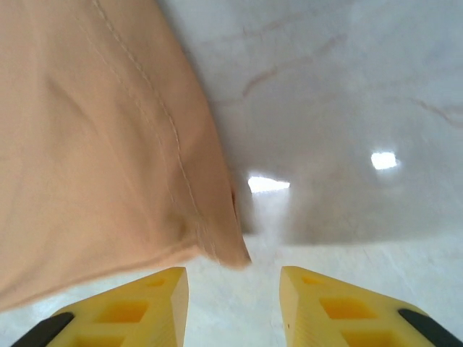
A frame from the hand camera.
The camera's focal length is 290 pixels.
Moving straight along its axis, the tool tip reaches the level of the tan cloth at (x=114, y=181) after 0.8 inches.
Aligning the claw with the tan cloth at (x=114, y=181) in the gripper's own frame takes 1.6 inches left and 1.0 inches up.
